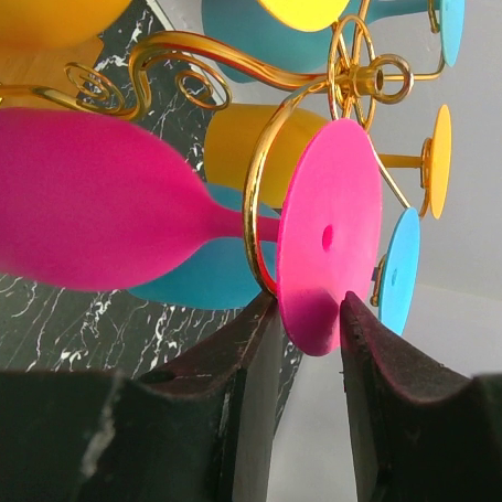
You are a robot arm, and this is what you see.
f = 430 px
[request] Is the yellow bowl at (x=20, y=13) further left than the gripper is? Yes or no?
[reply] yes
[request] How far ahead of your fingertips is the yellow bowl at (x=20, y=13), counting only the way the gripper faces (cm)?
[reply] Approx. 7.4 cm.
